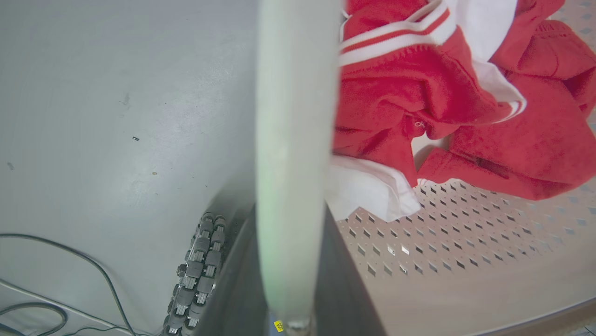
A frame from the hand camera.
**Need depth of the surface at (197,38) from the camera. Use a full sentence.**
From the lens, the surface at (197,38) is about 13.8 inches away.

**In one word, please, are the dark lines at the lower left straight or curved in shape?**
Curved

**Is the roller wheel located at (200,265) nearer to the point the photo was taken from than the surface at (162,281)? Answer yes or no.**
yes

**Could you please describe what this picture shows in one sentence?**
A blurry pale vertical bar stands in front of a light-coloured basket with small holes holding red and white clothes, with a grey floor, dark cables and a black segmented wheel-like part to the left.

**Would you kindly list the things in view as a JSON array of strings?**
["pale vertical bar", "red and white clothes", "perforated basket", "black segmented wheel-like part", "dark cables", "grey floor"]

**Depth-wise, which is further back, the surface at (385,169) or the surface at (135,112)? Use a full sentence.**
Checking the surface at (385,169) against the surface at (135,112), the farther from the camera turns out to be the surface at (135,112).

